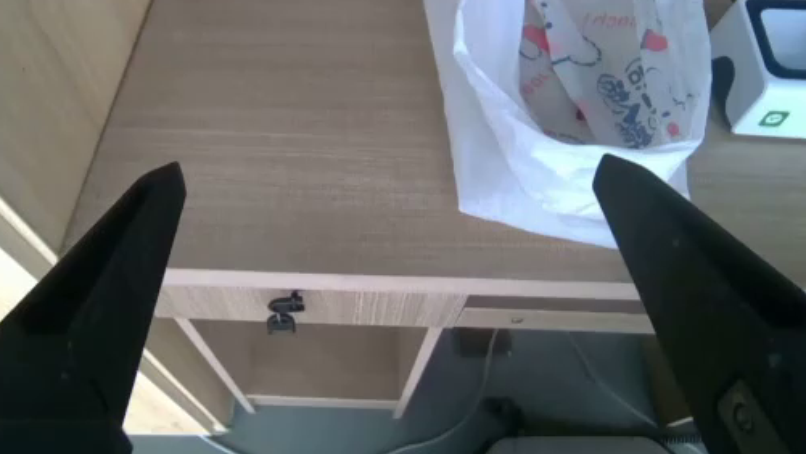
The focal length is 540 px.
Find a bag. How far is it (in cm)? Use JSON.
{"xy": [565, 2], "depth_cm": 50.5}
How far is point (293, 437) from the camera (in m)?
0.960
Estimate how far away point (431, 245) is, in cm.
39.2
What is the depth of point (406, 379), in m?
0.760
